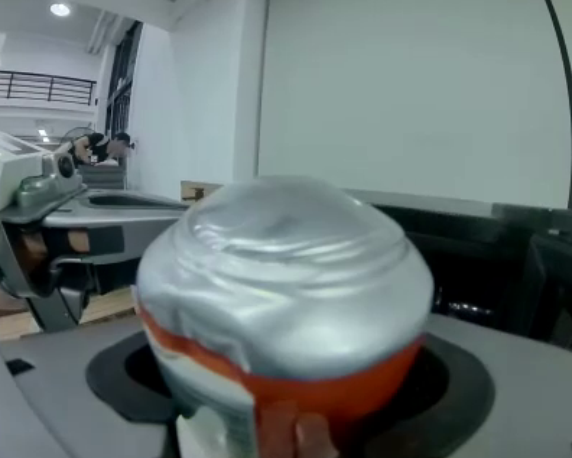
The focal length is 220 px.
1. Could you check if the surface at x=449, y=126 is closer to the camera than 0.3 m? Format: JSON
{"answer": false}
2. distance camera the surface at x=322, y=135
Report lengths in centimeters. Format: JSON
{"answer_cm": 111.5}
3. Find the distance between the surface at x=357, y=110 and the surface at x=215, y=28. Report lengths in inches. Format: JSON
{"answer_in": 51.4}
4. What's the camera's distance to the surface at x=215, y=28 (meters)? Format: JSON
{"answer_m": 1.201}
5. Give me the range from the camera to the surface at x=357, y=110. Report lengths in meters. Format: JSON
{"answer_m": 0.975}
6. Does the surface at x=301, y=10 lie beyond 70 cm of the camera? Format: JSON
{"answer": true}
